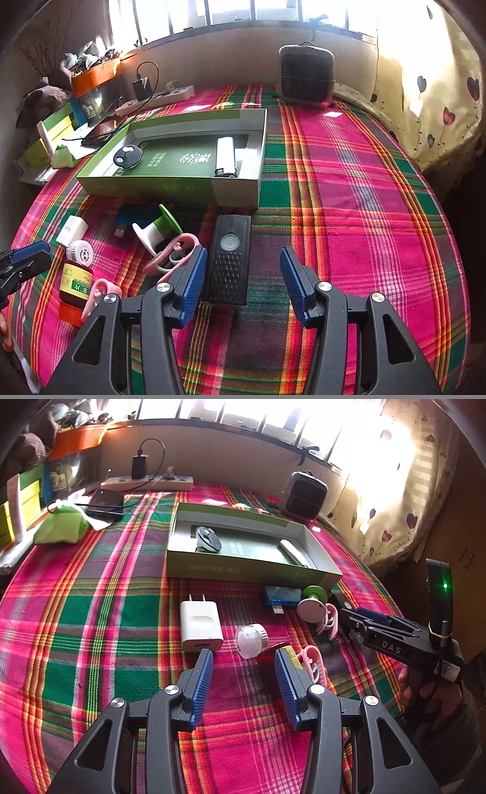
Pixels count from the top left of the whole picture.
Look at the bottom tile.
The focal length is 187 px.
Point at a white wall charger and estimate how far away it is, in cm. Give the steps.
Position in the image: (200, 625)
Edge pixels: (180, 625), (220, 622)
Size in the image = sqrt((220 - 180)^2 + (625 - 622)^2) = 40 px
Actual size ≈ 3.2 cm
Depth = focal length * actual size / size in the image = 187 * 3.2 / 40 = 15.0 cm
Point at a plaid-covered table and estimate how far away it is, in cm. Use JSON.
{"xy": [91, 611], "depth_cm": 13.7}
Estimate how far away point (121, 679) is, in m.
0.113
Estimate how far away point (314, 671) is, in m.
0.159
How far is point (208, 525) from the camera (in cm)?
28.8
